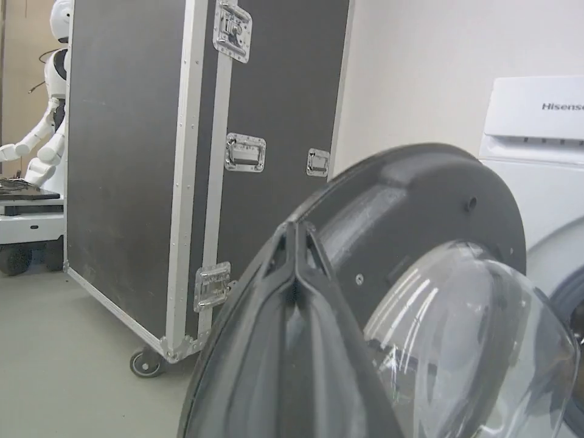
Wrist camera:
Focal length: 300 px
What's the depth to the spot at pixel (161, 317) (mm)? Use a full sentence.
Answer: From the viewpoint of this photo, the spot at pixel (161, 317) is 832 mm away.
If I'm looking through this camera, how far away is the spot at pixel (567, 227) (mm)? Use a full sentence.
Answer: The distance between the lens and the spot at pixel (567, 227) is 410 mm.
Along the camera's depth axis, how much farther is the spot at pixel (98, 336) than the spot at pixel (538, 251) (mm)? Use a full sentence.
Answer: The range offset of the spot at pixel (98, 336) beyond the spot at pixel (538, 251) is 714 mm.
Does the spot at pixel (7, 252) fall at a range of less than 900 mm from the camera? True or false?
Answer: false
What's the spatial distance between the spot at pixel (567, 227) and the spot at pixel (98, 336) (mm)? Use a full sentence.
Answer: Going straight from the spot at pixel (567, 227) to the spot at pixel (98, 336) covers 1437 mm.
